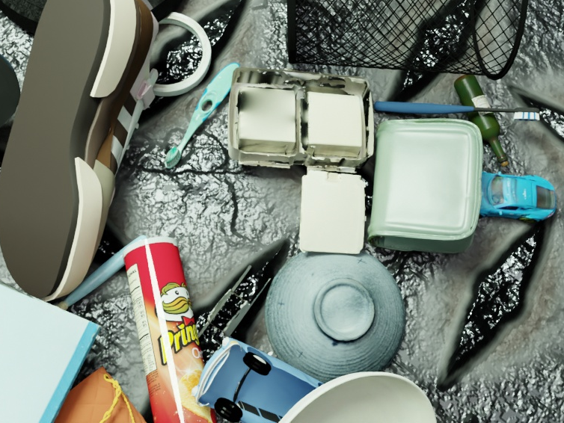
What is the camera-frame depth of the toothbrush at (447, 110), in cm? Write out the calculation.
Edge pixels: (374, 107), (540, 114)
Real span parallel to the image plane: about 17.2 cm
Span in pixels = sqrt((540 - 374)^2 + (114 - 107)^2) = 166 px
Focal length: about 690 px
Depth = focal length * real span / span in pixels = 690 * 17.2 / 166 = 71.5 cm
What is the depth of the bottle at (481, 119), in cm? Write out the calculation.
Edge pixels: (462, 75), (505, 167)
Real span parallel to the image plane: about 10.7 cm
Span in pixels = sqrt((505 - 462)^2 + (167 - 75)^2) = 102 px
Depth = focal length * real span / span in pixels = 690 * 10.7 / 102 = 72.4 cm
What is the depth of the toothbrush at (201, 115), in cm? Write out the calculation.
Edge pixels: (239, 63), (165, 165)
Real span parallel to the image plane: about 12.8 cm
Span in pixels = sqrt((239 - 165)^2 + (165 - 63)^2) = 126 px
Depth = focal length * real span / span in pixels = 690 * 12.8 / 126 = 70.1 cm
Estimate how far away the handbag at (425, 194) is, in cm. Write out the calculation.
Edge pixels: (425, 118), (425, 251)
Real span parallel to the image plane: about 13.0 cm
Span in pixels = 251 - 118 = 133 px
Depth = focal length * real span / span in pixels = 690 * 13.0 / 133 = 67.4 cm
